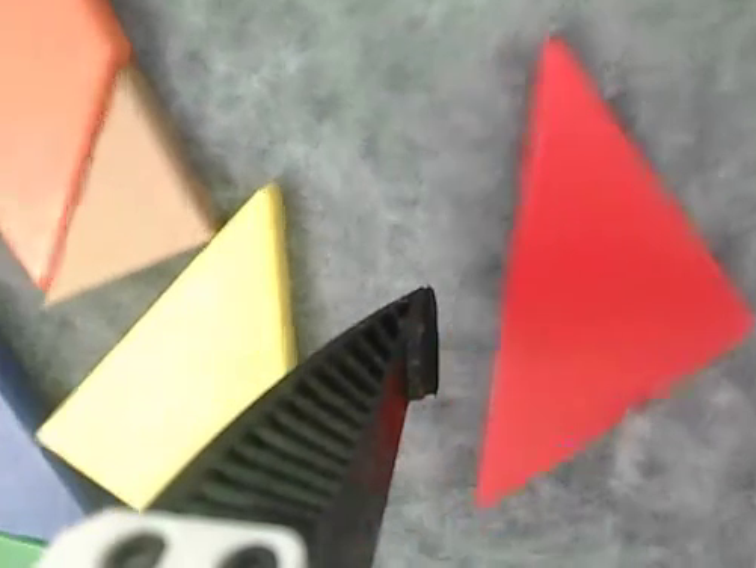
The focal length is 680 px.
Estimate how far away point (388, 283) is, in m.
0.139
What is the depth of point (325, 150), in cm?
13.3
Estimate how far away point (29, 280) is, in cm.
13.6
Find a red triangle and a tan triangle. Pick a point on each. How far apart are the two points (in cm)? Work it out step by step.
Red triangle: pixel (619, 302), depth ≈ 13.6 cm
Tan triangle: pixel (139, 213), depth ≈ 12.7 cm
Difference across the image ≈ 9.2 cm
Depth difference = 13.6 − 12.7 = 0.9 cm
Straight-line distance = √(difference across the image² + depth difference²) = √(9.2² + 0.9²) = 9.2 cm
